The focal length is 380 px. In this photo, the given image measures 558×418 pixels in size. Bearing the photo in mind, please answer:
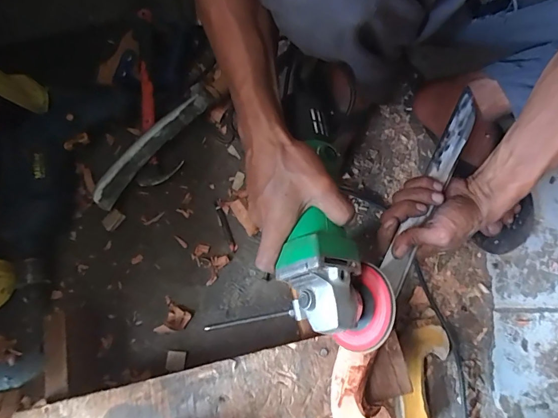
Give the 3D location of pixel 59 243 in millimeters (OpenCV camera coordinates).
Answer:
(-308, 49, 543)

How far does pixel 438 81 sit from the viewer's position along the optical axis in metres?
0.53

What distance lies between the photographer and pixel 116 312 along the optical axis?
1.732 feet

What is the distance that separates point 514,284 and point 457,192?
0.639ft

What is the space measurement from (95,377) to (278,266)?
1.037ft

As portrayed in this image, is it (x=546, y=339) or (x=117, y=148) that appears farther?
(x=117, y=148)

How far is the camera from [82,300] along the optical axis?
0.53 meters

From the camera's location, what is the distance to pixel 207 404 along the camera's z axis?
394 mm

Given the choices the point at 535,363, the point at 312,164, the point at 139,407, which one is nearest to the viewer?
the point at 312,164

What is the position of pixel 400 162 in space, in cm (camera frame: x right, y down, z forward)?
(18.9, -7.2, 58.5)

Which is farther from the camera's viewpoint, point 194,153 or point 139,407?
point 194,153

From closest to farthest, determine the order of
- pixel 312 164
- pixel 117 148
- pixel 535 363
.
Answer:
pixel 312 164, pixel 535 363, pixel 117 148

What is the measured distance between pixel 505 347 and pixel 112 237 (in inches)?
22.19

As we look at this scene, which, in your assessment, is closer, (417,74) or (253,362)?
(253,362)

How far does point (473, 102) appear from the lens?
47.5 cm

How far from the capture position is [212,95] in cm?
59.6

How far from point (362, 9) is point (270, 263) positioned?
9.08 inches

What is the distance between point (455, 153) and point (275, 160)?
0.25 m

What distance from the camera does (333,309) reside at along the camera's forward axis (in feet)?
1.11

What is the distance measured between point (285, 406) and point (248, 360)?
61 millimetres

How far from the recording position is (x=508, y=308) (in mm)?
507

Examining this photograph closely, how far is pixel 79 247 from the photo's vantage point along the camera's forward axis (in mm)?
550

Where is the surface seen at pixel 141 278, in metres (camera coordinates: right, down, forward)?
(-0.194, 0.098, 0.541)
